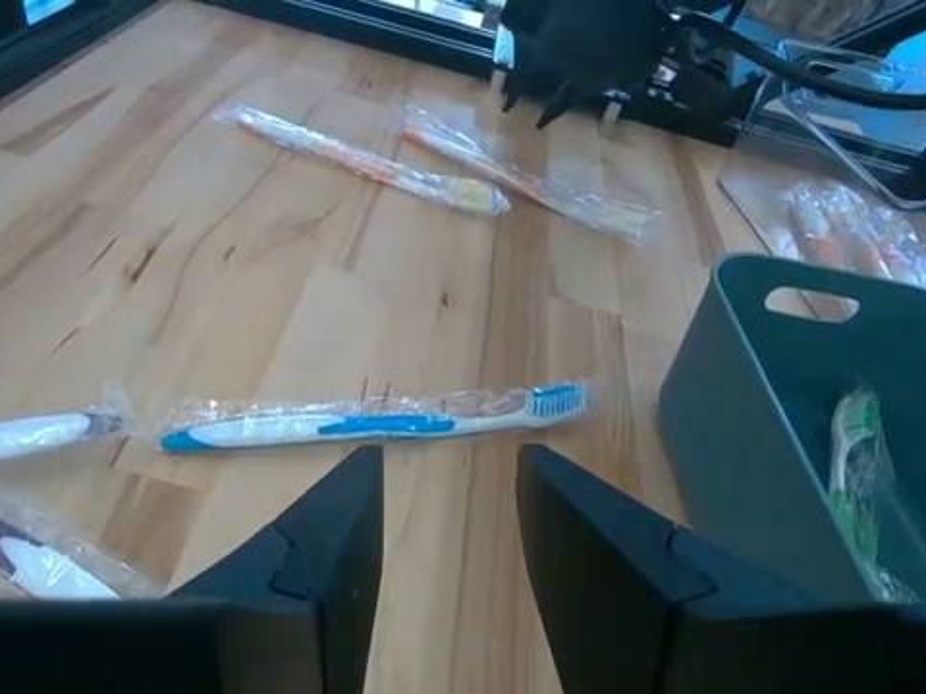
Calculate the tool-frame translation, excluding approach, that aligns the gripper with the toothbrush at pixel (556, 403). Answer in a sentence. Move the gripper 60 mm to the right and 64 mm down.
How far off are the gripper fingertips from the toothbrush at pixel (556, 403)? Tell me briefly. It's 187 mm.
